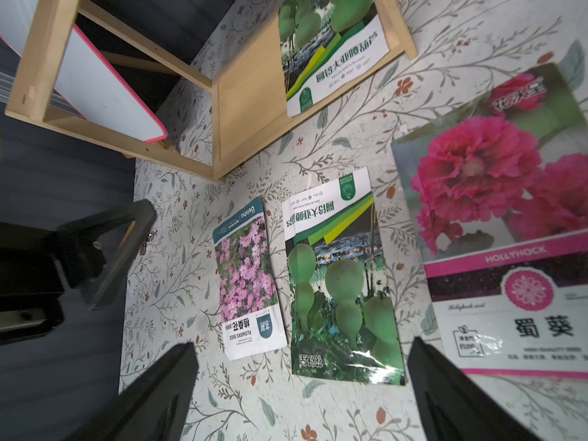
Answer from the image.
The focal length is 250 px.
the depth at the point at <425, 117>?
20.9cm.
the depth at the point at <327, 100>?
26.2cm.
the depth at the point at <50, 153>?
64.4cm.
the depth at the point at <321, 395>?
23.4cm.
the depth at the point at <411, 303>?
19.5cm.
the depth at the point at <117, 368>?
60.2cm.
